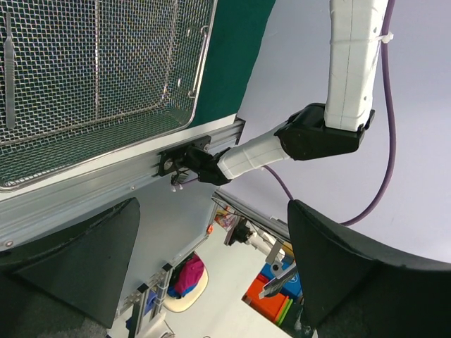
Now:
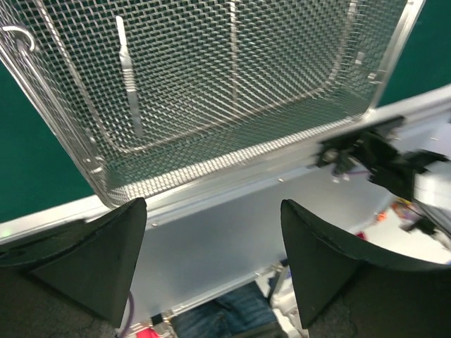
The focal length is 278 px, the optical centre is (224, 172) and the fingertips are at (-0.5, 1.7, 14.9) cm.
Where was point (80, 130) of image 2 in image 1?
out of view
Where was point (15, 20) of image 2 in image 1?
out of view
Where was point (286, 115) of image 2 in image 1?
[135, 122]
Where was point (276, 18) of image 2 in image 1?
[126, 39]
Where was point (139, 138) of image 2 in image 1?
[9, 131]
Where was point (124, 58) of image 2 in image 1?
[7, 48]
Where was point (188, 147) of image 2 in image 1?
[54, 145]
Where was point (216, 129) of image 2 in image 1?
[81, 131]
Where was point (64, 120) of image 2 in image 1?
out of view
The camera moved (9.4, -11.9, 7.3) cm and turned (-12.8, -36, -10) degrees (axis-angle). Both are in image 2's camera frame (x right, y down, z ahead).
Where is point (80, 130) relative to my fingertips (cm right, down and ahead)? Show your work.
Match in image 1: out of view, so can't triangulate
Depth by eye ≈ 22.9 cm
Right of the camera = (x - centre x) · depth / focal length = (80 - 224) · 22.9 / 278 = -11.9 cm
Down from the camera = (y - centre y) · depth / focal length = (130 - 172) · 22.9 / 278 = -3.5 cm
Offset = (right, down, depth) - fingertips = (-11.9, -3.5, 22.9) - (-0.5, 1.7, 14.9) = (-11.4, -5.2, 8.0) cm
Between the fingers? no
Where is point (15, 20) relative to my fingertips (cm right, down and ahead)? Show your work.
Match in image 1: out of view, so can't triangulate
Depth by eye ≈ 19.7 cm
Right of the camera ≈ -14.9 cm
Down from the camera ≈ -10.9 cm
Offset = (right, down, depth) - fingertips = (-14.9, -10.9, 19.7) - (-0.5, 1.7, 14.9) = (-14.4, -12.6, 4.8) cm
Between the fingers? no
